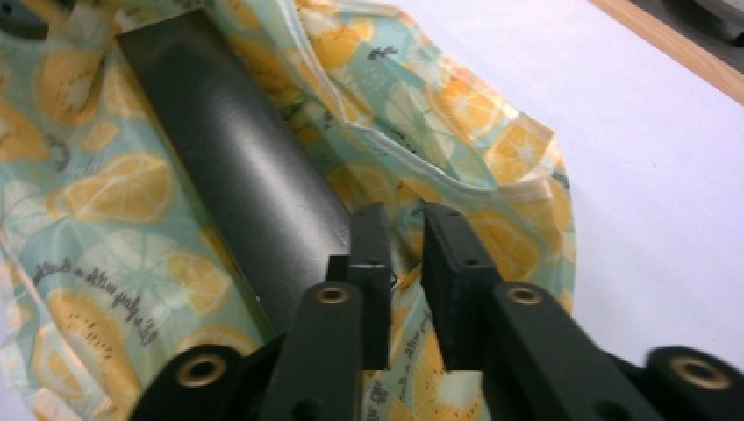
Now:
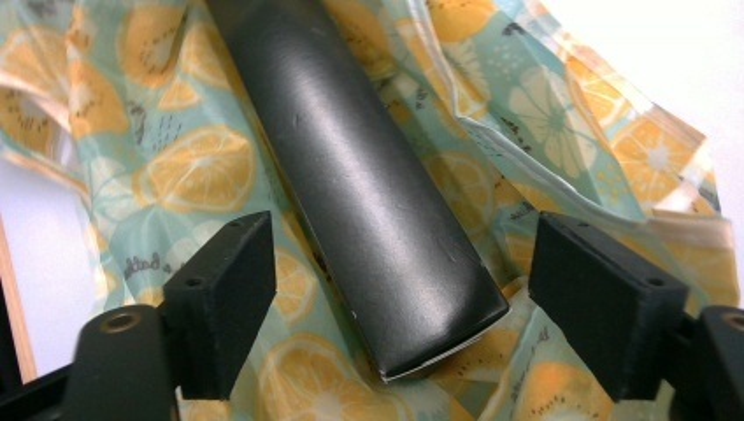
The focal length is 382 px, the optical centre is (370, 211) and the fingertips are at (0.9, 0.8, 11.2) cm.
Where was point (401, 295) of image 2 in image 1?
[299, 278]
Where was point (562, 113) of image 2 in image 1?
[421, 117]
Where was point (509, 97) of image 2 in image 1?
[386, 110]
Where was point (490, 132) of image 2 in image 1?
[374, 134]
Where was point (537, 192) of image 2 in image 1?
[419, 182]
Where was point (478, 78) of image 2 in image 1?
[360, 96]
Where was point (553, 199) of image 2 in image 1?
[431, 185]
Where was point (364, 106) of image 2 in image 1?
[264, 122]
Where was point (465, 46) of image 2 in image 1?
[344, 71]
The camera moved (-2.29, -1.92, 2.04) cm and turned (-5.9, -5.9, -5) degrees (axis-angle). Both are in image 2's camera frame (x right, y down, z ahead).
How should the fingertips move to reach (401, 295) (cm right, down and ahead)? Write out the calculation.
Match in image 1: (299, 278)
Lens distortion: small
Corrected for the turn = (299, 278) rotated by (5.9, 5.9, 5) degrees = (336, 233)
Parallax in x = 336 − 401 = -65 px
Pixels from centre = 336 − 370 = -34 px
Depth = (focal length × move right − pixels from centre × move ahead) ÷ parallax = (382 × (-2.29) − (-34) × 2.04) ÷ (-65) = (-874.78 − (-69.36)) ÷ (-65) = -805.42 ÷ (-65) = 12.4 cm
Right of the camera = (x − centre x) × depth ÷ focal length = (401 − 370) × 12.4 ÷ 382 = 1.0 cm
Down from the camera = (y − centre y) × depth ÷ focal length = (295 − 211) × 12.4 ÷ 382 = 2.7 cm
From the fingertips = (right, down, depth) − fingertips = (1.0, 2.7, 12.4) − (0.9, 0.8, 11.2) = (0.1, 1.9, 1.2) cm
If I closed now, would that point be between the fingertips? no
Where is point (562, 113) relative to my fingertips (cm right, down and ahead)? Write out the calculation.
Match in image 1: (421, 117)
Lens distortion: small
Corrected for the turn = (421, 117) rotated by (5.9, 5.9, 5) degrees = (474, 78)
Parallax in x = 474 − 562 = -88 px
Pixels from centre = 474 − 370 = 104 px
Depth = (focal length × move right − pixels from centre × move ahead) ÷ parallax = (382 × (-2.29) − 104 × 2.04) ÷ (-88) = (-874.78 − 212.16) ÷ (-88) = -1086.94 ÷ (-88) = 12.4 cm
Right of the camera = (x − centre x) × depth ÷ focal length = (562 − 370) × 12.4 ÷ 382 = 6.2 cm
Down from the camera = (y − centre y) × depth ÷ focal length = (113 − 211) × 12.4 ÷ 382 = -3.2 cm
From the fingertips = (right, down, depth) − fingertips = (6.2, -3.2, 12.4) − (0.9, 0.8, 11.2) = (5.3, -4.0, 1.2) cm
If I closed now, would that point be between the fingertips? no
